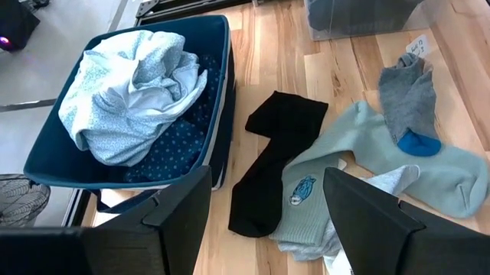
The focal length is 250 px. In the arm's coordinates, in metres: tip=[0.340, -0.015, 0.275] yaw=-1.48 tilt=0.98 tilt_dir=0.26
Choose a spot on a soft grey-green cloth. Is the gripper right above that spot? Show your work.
Soft grey-green cloth: at (449, 187)
Going straight down, the gripper lands at: (304, 268)
Error right in the picture ≈ 0.193 m
Error up in the picture ≈ 0.083 m
Picture right, in the arm's axes = (cos(yaw), sin(yaw)) = (cos(-1.48), sin(-1.48)) = (0.091, -0.996)
Picture up, in the arm's axes = (-sin(yaw), cos(yaw)) = (0.996, 0.091)
Move = error right × picture right + error up × picture up = 0.193 × (0.091, -0.996) + 0.083 × (0.996, 0.091) = (0.100, -0.185) m
Target = tip + move = (0.340, -0.015) + (0.100, -0.185) = (0.440, -0.200) m
Length of the move = √(0.100² + (-0.185)²) = 0.210 m
Lined up (within 0.02 m)? 0.210 ≥ 0.02, so no
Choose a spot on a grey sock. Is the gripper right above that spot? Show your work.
Grey sock: at (407, 94)
Going straight down, the gripper lands at: (304, 268)
Error right in the picture ≈ 0.186 m
Error up in the picture ≈ 0.224 m
Picture right, in the arm's axes = (cos(yaw), sin(yaw)) = (cos(-1.48), sin(-1.48)) = (0.091, -0.996)
Picture up, in the arm's axes = (-sin(yaw), cos(yaw)) = (0.996, 0.091)
Move = error right × picture right + error up × picture up = 0.186 × (0.091, -0.996) + 0.224 × (0.996, 0.091) = (0.240, -0.165) m
Target = tip + move = (0.340, -0.015) + (0.240, -0.165) = (0.580, -0.180) m
Length of the move = √(0.240² + (-0.165)²) = 0.291 m
Lined up (within 0.02 m)? 0.291 ≥ 0.02, so no
